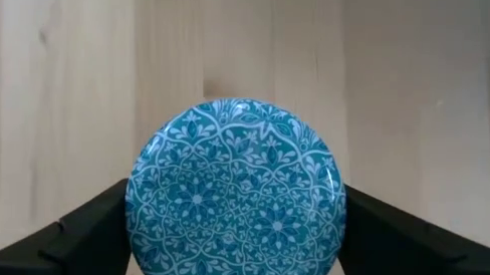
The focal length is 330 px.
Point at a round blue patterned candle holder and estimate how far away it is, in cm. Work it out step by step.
Location: (237, 192)
Opposite edges: (127, 209), (344, 209)
Apparent size = 344 - 127 = 217 px
True size: about 5.9 cm
Distance = focal length * true size / apparent size = 330 * 5.9 / 217 = 9.0 cm
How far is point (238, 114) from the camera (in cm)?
8.7
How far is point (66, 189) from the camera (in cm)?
21.5
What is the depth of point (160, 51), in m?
0.220
